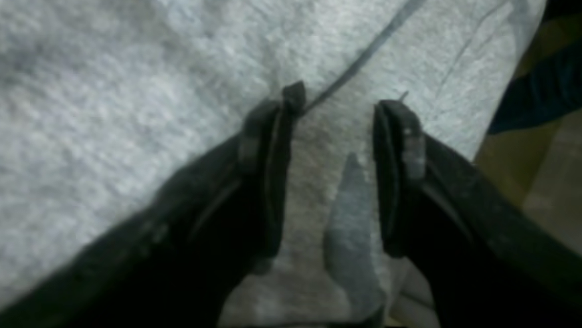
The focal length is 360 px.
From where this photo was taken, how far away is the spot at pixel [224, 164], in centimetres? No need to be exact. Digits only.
8
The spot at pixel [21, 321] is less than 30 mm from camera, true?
nope
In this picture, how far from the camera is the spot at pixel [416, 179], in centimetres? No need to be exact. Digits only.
7
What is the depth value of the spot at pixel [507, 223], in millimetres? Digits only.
60
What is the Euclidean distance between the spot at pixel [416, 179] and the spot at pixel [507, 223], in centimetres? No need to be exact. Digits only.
2
